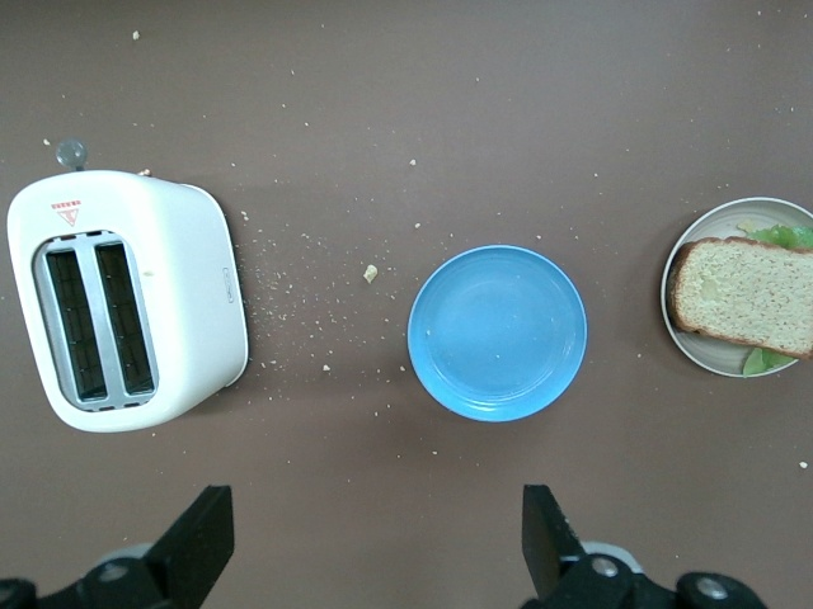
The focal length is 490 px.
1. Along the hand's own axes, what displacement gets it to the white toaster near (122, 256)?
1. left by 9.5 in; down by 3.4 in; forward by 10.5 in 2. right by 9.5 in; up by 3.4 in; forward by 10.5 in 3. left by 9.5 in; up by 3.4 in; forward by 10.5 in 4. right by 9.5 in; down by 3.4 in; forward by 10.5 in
3.
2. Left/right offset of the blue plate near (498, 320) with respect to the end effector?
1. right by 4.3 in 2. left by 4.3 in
1.
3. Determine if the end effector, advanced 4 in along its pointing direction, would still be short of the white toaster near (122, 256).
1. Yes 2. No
1.
